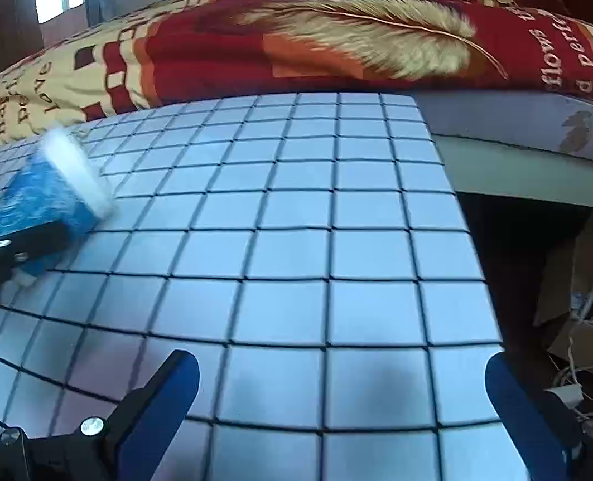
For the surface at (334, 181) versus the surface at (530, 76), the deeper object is the surface at (530, 76).
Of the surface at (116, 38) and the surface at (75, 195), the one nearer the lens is the surface at (75, 195).
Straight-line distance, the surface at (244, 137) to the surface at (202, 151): 1.6 inches.
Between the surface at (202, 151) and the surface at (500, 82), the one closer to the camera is the surface at (202, 151).
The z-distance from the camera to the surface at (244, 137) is 11.9 inches.
